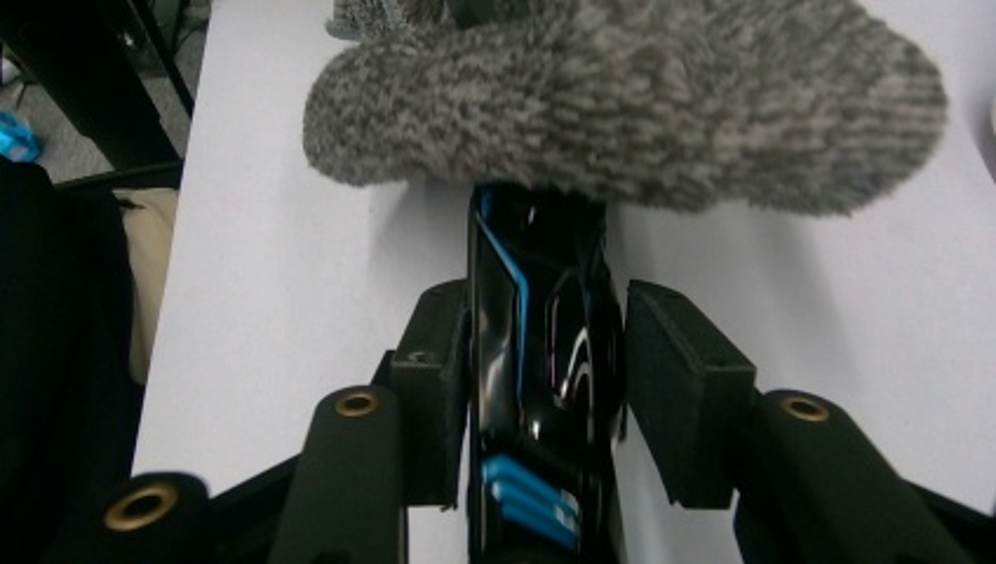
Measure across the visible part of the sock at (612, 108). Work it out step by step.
True size ≈ 12.4 cm
Edges: (306, 108), (945, 108)
Size in pixels = 945 − 306 = 639 px
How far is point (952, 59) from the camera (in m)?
0.19
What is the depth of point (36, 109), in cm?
103.9
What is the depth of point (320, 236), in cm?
16.7
